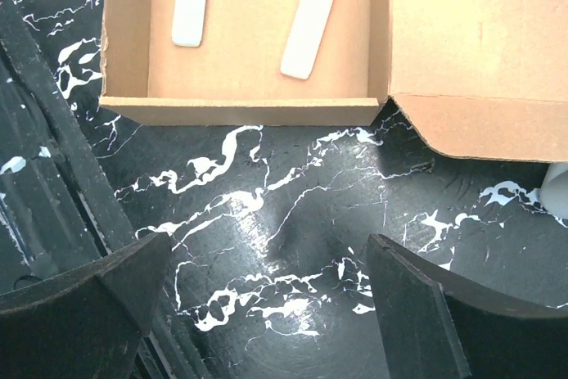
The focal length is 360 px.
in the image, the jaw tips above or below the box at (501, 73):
below
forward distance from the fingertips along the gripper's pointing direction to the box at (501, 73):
105 millimetres
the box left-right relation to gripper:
right
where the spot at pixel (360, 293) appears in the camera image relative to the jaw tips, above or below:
below
